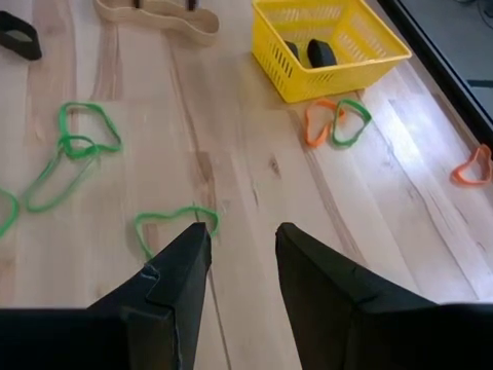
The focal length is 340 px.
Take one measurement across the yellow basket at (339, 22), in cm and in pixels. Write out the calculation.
Real span ≈ 17.1 cm
Opposite edges: (253, 51), (410, 51)
Span in pixels = 410 - 253 = 157 px
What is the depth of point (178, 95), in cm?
33.7
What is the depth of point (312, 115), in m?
0.36
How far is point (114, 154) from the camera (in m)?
0.29
